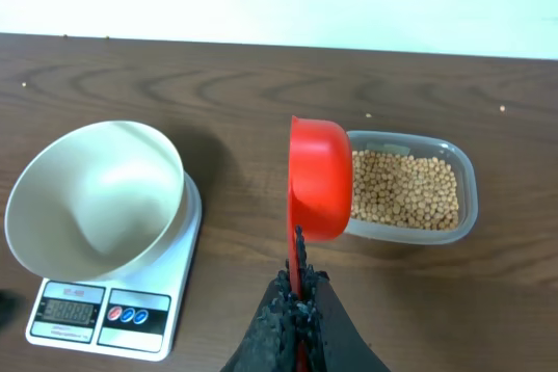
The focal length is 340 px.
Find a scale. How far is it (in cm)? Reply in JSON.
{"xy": [108, 317], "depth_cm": 34.5}
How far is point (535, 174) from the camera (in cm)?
42.9
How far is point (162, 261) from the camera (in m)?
0.365
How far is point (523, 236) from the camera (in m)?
0.391
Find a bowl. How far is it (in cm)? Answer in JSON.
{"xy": [95, 202], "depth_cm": 38.1}
